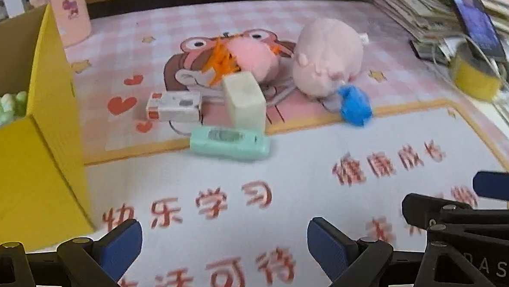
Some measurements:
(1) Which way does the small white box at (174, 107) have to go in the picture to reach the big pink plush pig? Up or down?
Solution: up
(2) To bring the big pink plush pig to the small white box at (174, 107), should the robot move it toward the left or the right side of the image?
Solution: left
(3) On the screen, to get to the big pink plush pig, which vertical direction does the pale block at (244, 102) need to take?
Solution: up
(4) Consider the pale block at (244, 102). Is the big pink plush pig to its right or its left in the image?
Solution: right
